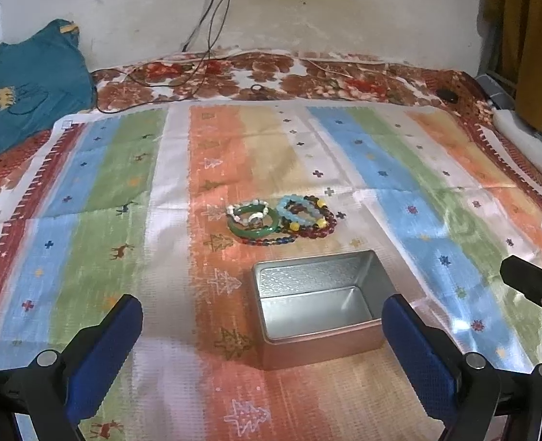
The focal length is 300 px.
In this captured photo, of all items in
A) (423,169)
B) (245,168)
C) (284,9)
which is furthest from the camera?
(284,9)

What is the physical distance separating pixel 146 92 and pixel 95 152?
330mm

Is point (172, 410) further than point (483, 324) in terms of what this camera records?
No

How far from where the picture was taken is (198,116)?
66.4 centimetres

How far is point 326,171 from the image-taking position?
1.742ft

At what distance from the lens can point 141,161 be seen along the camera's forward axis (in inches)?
20.43

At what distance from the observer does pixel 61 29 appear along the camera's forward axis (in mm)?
698

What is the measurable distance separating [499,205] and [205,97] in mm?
797

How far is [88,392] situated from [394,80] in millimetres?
1126

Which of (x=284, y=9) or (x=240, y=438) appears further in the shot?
(x=284, y=9)

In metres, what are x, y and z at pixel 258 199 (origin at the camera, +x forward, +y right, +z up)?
(0.464, -0.020, 0.033)

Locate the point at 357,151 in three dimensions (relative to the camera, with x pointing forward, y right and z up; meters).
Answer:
(0.602, 0.185, 0.146)

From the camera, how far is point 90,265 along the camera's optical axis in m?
0.339

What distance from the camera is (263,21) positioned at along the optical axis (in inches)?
34.43

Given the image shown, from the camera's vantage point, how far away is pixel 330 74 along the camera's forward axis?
2.976ft

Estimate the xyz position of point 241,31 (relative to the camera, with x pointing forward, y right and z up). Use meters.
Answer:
(0.890, -0.099, 0.667)

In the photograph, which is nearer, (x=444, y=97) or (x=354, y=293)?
(x=354, y=293)

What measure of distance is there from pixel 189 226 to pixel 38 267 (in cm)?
23.8

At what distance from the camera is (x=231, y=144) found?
0.583m

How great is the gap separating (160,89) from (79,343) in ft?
2.890

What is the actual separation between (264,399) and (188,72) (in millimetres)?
948

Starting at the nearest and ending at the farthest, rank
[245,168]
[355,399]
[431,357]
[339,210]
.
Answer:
[431,357] → [355,399] → [339,210] → [245,168]

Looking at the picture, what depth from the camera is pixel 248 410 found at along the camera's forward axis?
233mm
